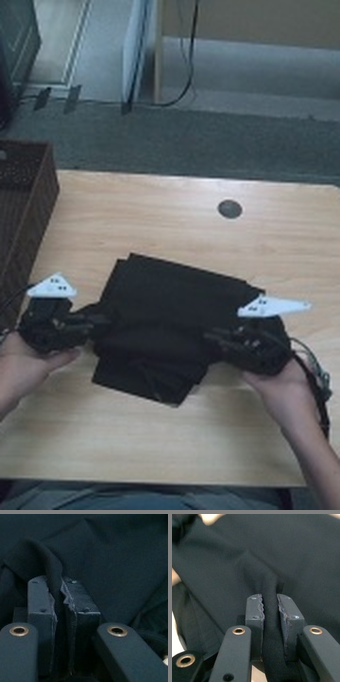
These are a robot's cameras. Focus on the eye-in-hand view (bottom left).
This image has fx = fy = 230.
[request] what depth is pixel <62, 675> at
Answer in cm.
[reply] Maybe 9 cm.
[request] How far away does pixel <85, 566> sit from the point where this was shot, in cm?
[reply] Somewhere near 18 cm.
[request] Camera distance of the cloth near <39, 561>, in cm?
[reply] It's about 14 cm away.
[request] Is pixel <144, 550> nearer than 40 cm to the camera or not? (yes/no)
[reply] Yes.
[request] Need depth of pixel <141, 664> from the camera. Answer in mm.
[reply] 64 mm.
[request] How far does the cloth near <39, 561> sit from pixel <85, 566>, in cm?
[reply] About 5 cm.
